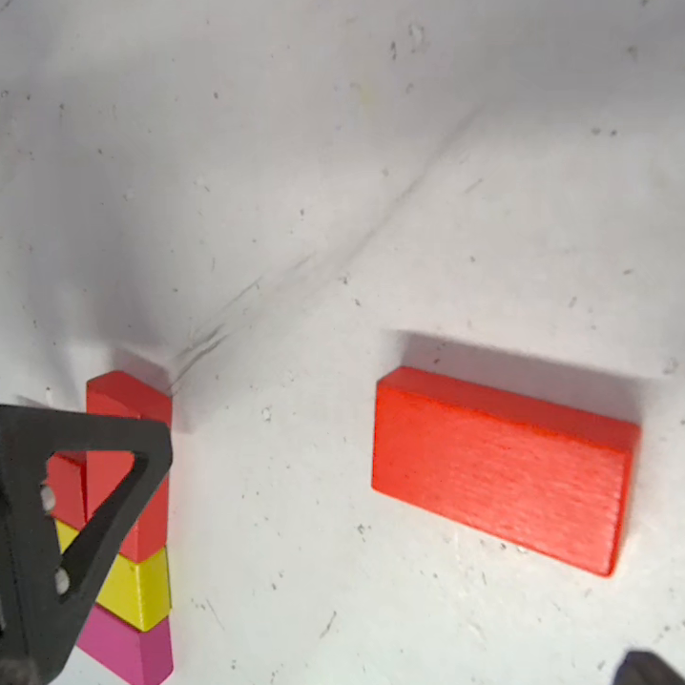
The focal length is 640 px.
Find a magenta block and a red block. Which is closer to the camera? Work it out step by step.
Magenta block: at (138, 654), depth ~ 25.2 cm
Red block: at (508, 464), depth ~ 14.3 cm
Comparison: 14.3 < 25.2
Closer: red block
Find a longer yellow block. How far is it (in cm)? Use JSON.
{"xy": [133, 594], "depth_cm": 24.5}
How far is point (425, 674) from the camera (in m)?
0.19
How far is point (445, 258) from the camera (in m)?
0.16
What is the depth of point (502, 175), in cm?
14.4
